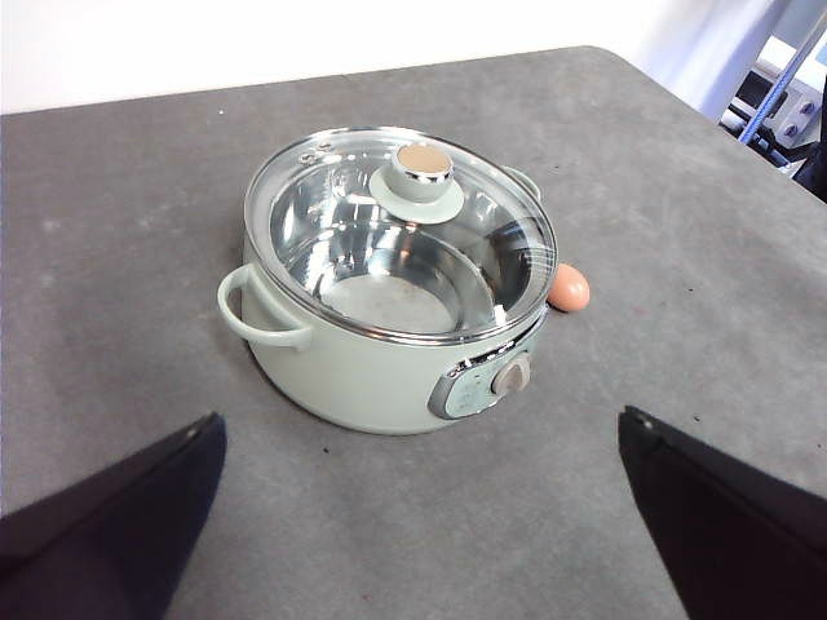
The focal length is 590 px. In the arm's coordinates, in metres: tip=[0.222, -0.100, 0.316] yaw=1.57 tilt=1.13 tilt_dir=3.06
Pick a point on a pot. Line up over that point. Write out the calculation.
Pot: pixel (374, 363)
Where the gripper would land: below the image
Gap right in the image ~ 0.002 m
Gap up in the image ~ 0.170 m
Image right, in the arm's axes = (cos(yaw), sin(yaw)) = (cos(1.57), sin(1.57)) = (0.001, 1.000)
Image up, in the arm's axes = (-sin(yaw), cos(yaw)) = (-1.000, 0.001)
Move = gap right * image right + gap up * image up = 0.002 * (0.001, 1.000) + 0.170 * (-1.000, 0.001) = (-0.170, 0.002) m
Goal = tip + move = (0.222, -0.100) + (-0.170, 0.002) = (0.052, -0.098) m
Distance to move = sqrt((-0.170)**2 + 0.002**2) = 0.170 m
Lined up before the move (within 0.02 m)? 0.170 >= 0.02, so no
